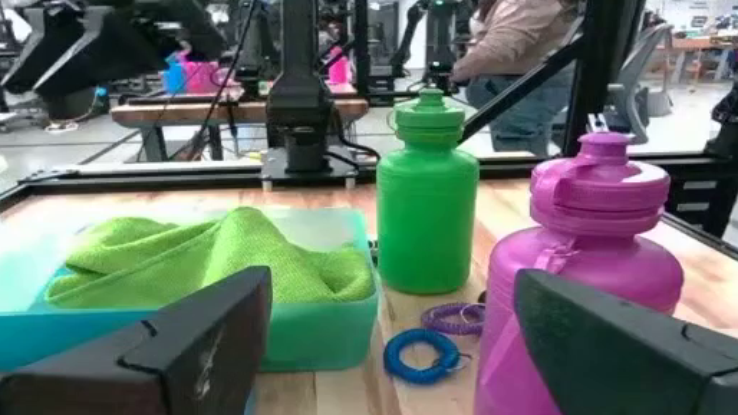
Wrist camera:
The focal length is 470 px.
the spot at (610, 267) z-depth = 8 in
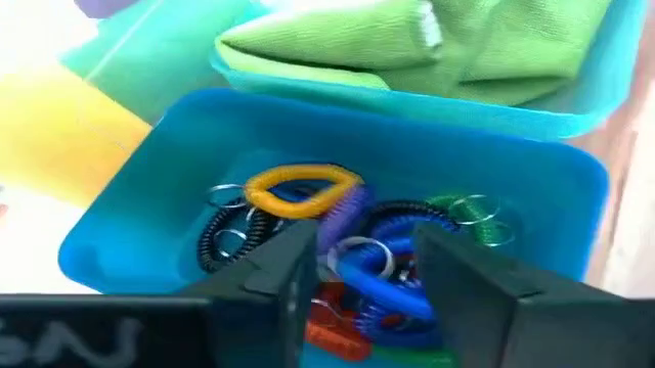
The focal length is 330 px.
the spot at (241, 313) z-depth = 2 in
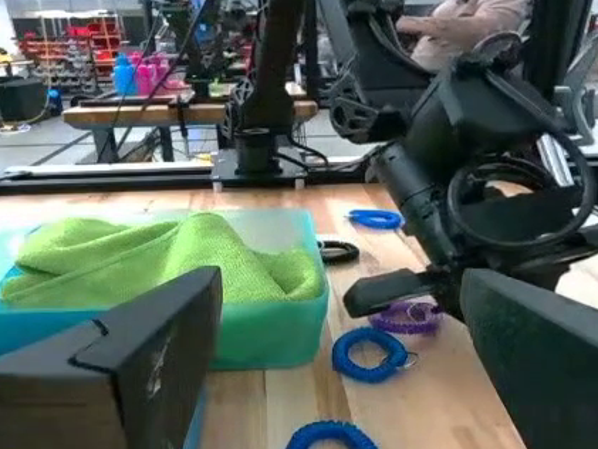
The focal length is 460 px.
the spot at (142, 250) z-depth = 14 in
